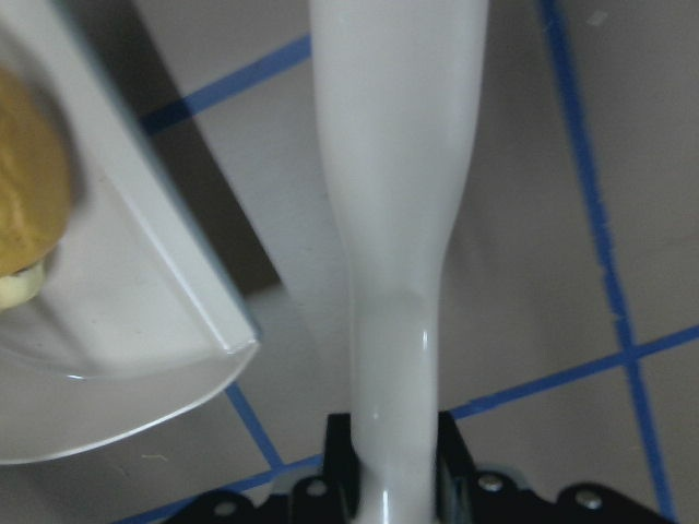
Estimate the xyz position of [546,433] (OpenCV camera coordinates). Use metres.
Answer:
(0.124, 0.114, 0.328)

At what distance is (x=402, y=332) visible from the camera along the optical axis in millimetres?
132

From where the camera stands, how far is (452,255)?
0.931ft

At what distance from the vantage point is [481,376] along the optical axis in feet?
1.025

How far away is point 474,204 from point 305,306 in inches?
4.41

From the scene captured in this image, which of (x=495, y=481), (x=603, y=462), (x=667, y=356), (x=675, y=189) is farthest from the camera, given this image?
(x=603, y=462)

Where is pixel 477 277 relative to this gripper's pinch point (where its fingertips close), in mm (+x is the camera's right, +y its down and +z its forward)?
(59, -49, 129)

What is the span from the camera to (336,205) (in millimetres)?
137

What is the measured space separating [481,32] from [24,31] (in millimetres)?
216

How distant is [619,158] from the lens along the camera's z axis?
0.865 ft

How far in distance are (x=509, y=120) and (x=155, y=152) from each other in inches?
7.24

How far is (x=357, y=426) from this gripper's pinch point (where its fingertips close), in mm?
30

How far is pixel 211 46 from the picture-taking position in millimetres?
245

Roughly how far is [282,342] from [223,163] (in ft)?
0.363

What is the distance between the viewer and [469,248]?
0.282 m

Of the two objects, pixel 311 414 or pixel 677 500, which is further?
pixel 677 500

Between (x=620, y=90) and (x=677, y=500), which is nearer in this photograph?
(x=620, y=90)

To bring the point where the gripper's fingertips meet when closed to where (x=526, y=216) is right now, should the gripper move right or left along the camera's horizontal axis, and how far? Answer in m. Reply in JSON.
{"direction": "right", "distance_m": 0.082}

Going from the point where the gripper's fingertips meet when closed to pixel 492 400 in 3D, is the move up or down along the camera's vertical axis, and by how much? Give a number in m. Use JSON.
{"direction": "down", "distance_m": 0.029}

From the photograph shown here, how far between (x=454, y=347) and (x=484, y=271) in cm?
5.2

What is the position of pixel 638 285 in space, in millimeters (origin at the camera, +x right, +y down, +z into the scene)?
(162, 15, 290)

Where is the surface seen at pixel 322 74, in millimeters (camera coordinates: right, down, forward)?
(-8, -45, 124)

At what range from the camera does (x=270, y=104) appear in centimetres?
25.5

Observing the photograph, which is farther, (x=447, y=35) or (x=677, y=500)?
(x=677, y=500)

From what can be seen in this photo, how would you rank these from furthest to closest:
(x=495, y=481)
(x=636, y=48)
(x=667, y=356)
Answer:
1. (x=667, y=356)
2. (x=636, y=48)
3. (x=495, y=481)

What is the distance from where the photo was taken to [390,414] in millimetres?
132

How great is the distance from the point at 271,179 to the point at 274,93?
44mm
